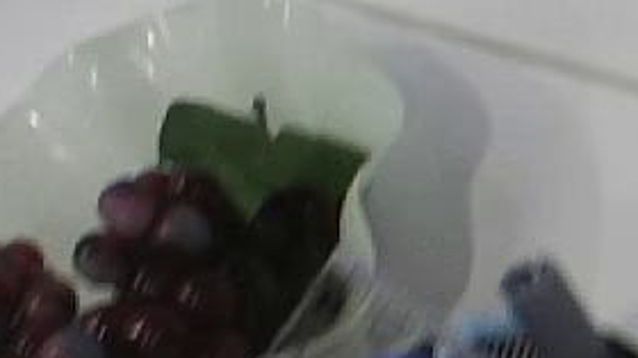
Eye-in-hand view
The grape at pixel (128, 208) — how wide is it in reality?
1.8 centimeters wide.
How far do you reckon the grape at pixel (128, 208) is from the plate at pixel (83, 128)?
My estimate is 14.5 centimeters.
For this image, determine the depth of the plate at pixel (83, 128).
The depth is 47.1 centimeters.
